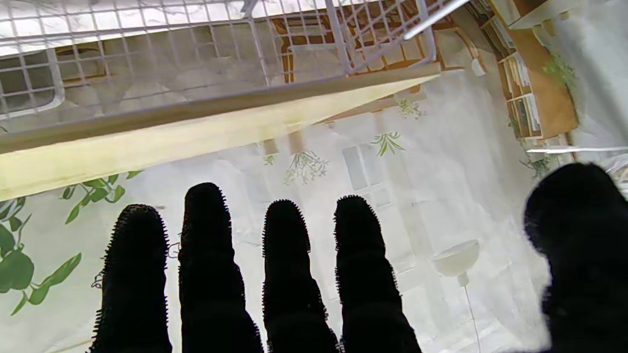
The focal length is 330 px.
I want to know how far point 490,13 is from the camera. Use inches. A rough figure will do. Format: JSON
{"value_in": 40}
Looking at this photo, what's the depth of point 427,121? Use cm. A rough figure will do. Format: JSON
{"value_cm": 82}
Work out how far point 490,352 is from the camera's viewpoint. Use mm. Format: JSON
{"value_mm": 800}
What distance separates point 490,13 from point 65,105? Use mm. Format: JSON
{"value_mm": 1140}
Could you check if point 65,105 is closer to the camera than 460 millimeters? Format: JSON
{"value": false}
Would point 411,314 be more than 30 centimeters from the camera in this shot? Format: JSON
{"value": true}
